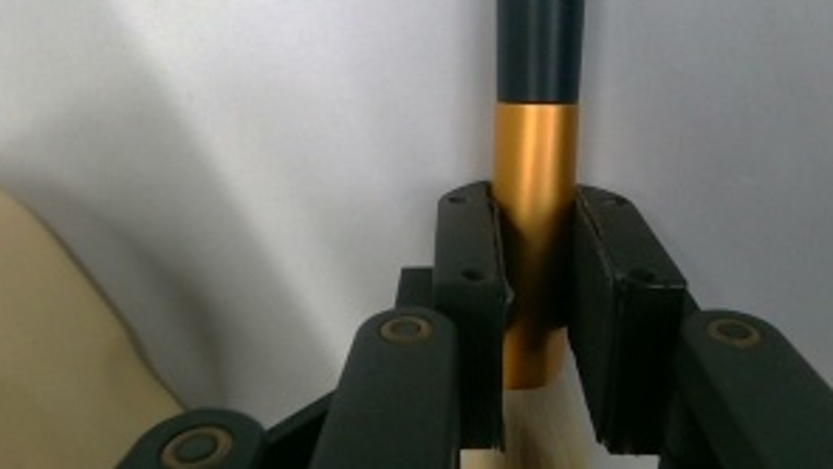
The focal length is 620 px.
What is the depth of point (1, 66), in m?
0.10
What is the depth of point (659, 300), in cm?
7.2
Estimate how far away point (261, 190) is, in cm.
10.8
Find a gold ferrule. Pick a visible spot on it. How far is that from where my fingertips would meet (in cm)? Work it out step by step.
Where the fingertips would meet: pixel (523, 242), depth ~ 11.2 cm
Gold ferrule: pixel (532, 125), depth ~ 8.1 cm
Ahead = object depth - fingertip depth = 8.1 - 11.2 = -3.1 cm
Right of the fingertips ~ -0.2 cm
Down from the fingertips ~ -1.6 cm
Straight-line distance = sqrt(ahead**2 + right**2 + down**2) = sqrt((-3.1)**2 + (-0.2)**2 + (-1.6)**2) = 3.5 cm
